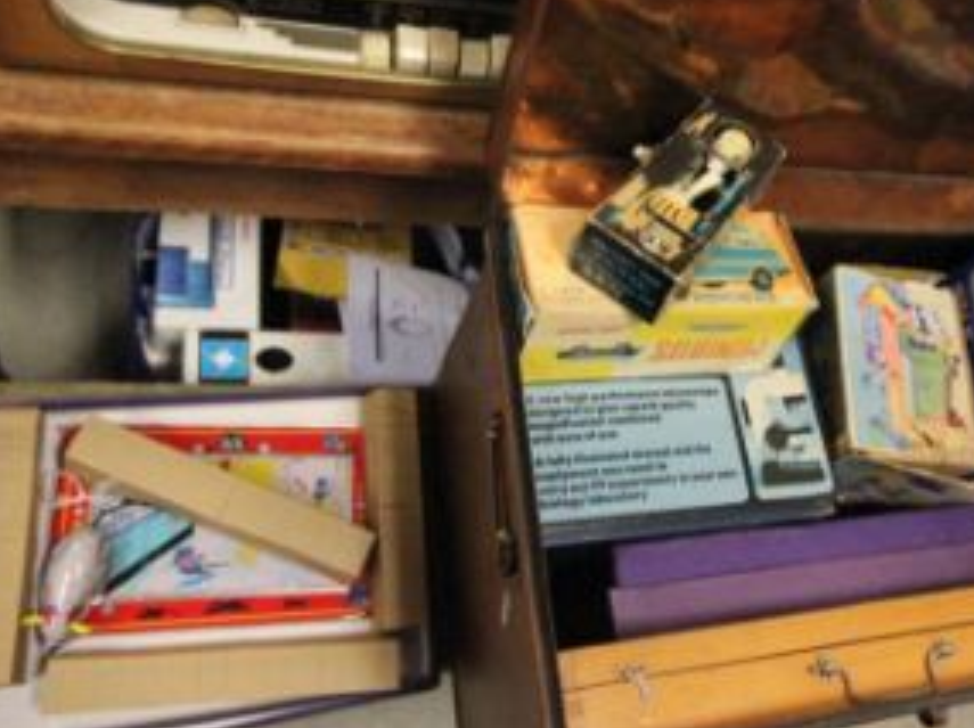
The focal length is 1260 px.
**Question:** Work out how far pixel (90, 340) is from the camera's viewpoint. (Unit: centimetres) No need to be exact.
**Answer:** about 121 cm

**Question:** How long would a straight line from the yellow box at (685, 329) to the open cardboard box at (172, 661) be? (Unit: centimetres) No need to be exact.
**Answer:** about 47 cm

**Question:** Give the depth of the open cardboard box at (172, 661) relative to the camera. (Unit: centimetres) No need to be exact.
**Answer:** about 96 cm

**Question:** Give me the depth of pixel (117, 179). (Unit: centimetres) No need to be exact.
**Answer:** about 91 cm

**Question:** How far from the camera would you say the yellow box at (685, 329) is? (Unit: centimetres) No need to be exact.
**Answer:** about 88 cm

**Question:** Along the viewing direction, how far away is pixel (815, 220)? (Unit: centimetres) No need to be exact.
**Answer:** about 95 cm

